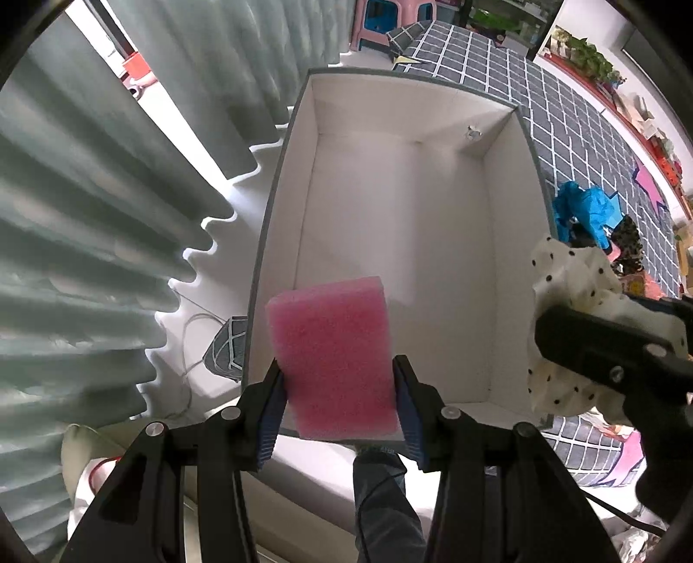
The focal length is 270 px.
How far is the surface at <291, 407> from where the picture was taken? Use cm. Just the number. 10.2
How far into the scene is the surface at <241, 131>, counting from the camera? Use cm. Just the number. 71.8
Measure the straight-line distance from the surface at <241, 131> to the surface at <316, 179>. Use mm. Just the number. 704
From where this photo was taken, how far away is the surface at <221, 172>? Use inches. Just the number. 32.3
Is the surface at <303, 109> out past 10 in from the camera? No
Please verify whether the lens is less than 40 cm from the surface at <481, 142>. Yes
